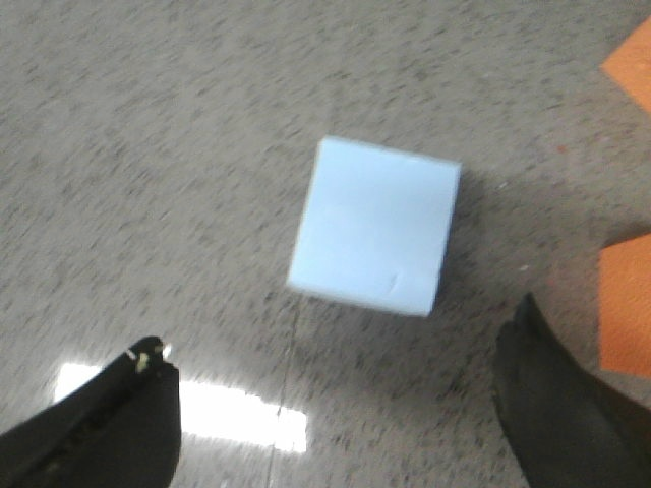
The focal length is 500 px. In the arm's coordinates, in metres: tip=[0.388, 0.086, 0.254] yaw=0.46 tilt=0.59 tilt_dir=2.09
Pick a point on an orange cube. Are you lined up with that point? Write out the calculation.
Orange cube: at (627, 65)
Spot straight below the gripper: (345, 357)
Gap right in the picture ≈ 0.152 m
Gap up in the picture ≈ 0.144 m
Picture right, in the arm's axes = (cos(yaw), sin(yaw)) = (cos(0.46), sin(0.46)) = (0.896, 0.444)
Picture up, in the arm's axes = (-sin(yaw), cos(yaw)) = (-0.444, 0.896)
Move = gap right × picture right + gap up × picture up = 0.152 × (0.896, 0.444) + 0.144 × (-0.444, 0.896) = (0.072, 0.197) m
Target = tip + move = (0.388, 0.086) + (0.072, 0.197) = (0.460, 0.283) m
Distance to move = √(0.072² + 0.197²) = 0.210 m
Lined up (within 0.02 m)? 0.210 ≥ 0.02, so no
